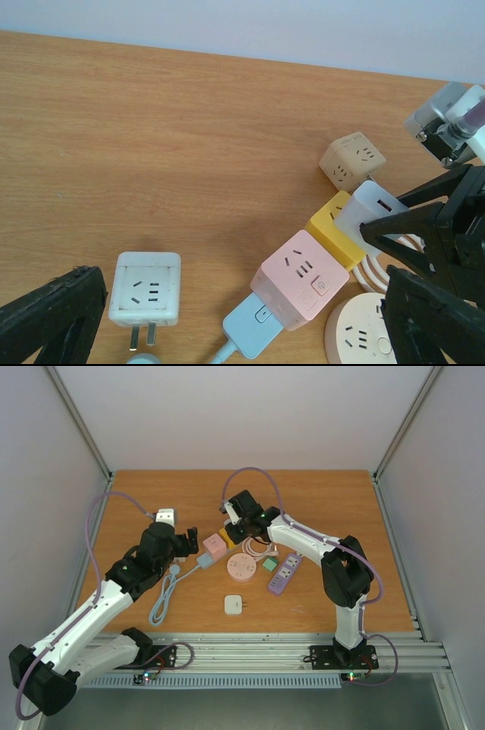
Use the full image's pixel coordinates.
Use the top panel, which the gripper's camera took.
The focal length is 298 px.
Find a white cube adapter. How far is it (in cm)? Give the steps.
Position in the image: (145, 288)
Edge pixels: (111, 299), (179, 302)
Size in the image = √((179 − 111)² + (302 − 299)²) = 68 px
Physical size ≈ 5.6 cm
Depth = focal length × physical size ÷ size in the image = 298 × 5.6 ÷ 68 = 24.5 cm
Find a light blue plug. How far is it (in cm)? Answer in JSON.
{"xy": [256, 327], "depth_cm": 27.7}
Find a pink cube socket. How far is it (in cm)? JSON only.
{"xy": [301, 277], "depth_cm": 25.2}
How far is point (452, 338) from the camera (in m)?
0.063
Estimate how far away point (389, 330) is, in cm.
9.0
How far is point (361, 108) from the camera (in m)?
0.526
